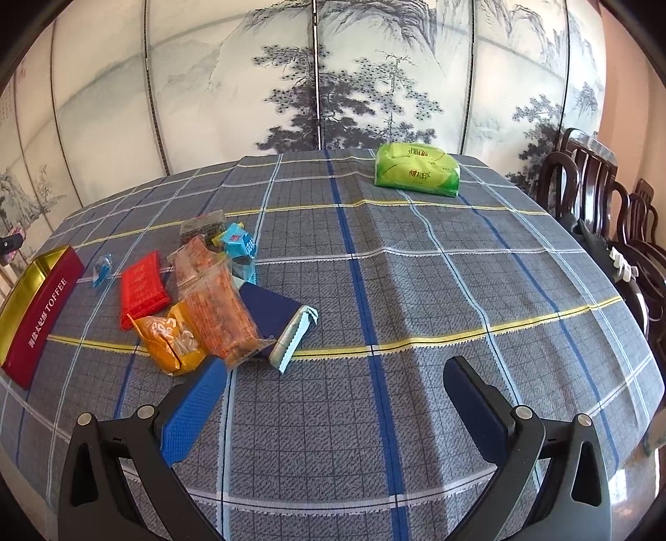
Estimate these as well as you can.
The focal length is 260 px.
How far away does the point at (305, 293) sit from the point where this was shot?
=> approx. 22.5 centimeters
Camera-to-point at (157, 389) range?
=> approx. 15.4 centimeters
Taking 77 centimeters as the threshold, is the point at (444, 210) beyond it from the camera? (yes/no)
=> no
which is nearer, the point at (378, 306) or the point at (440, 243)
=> the point at (378, 306)
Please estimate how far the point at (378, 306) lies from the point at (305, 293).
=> approx. 6.4 centimeters
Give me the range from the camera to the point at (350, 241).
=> approx. 28.1 centimeters
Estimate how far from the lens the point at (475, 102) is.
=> approx. 60.1 centimeters
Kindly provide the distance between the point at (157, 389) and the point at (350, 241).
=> approx. 24.0 centimeters
